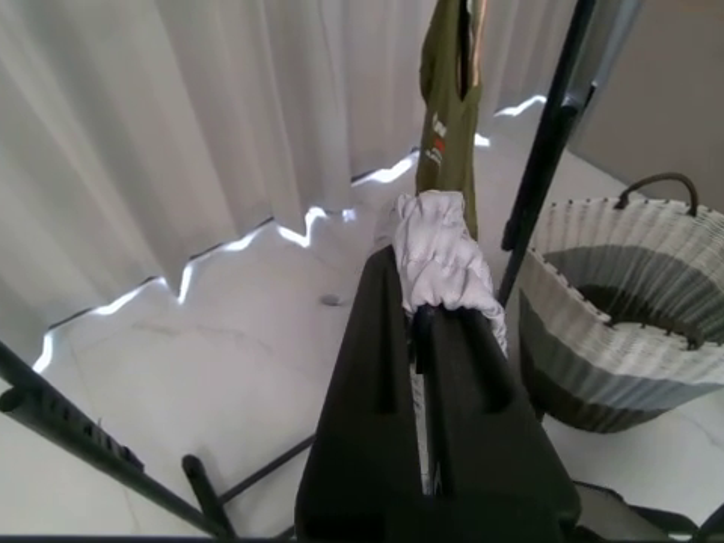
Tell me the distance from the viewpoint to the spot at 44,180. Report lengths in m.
About 1.060 m from the camera.

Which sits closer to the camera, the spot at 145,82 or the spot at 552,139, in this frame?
The spot at 552,139 is nearer the lens.

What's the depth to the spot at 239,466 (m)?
1.140 m or so.

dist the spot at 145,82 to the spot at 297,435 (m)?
About 0.869 m, straight-line.

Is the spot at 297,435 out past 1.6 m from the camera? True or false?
false

